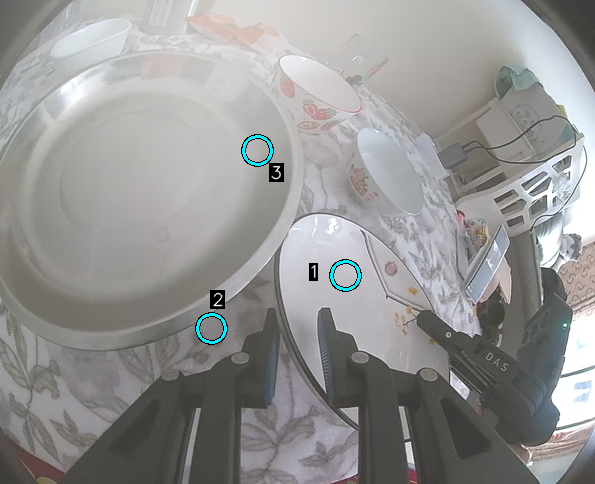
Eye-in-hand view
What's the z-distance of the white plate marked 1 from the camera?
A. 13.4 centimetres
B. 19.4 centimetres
B. 19.4 centimetres
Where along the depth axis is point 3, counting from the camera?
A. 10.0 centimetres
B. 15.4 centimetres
B. 15.4 centimetres
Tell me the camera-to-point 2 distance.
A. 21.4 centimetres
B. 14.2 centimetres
B. 14.2 centimetres
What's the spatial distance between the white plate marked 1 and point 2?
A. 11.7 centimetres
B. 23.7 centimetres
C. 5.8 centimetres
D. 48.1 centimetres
A. 11.7 centimetres
